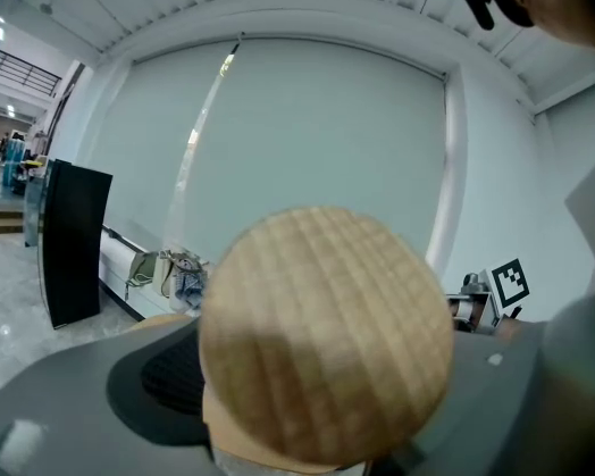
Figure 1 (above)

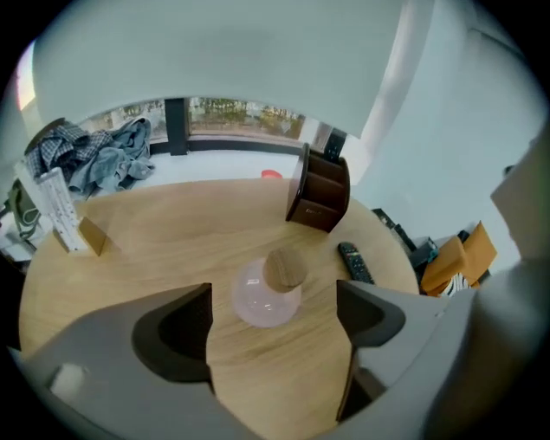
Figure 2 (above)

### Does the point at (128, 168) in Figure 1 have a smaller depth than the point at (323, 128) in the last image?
no

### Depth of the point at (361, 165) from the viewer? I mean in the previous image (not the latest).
0.972m

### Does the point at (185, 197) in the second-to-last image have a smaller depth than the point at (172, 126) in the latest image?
no

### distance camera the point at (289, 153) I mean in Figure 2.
0.730m

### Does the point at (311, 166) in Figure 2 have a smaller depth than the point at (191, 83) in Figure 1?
yes

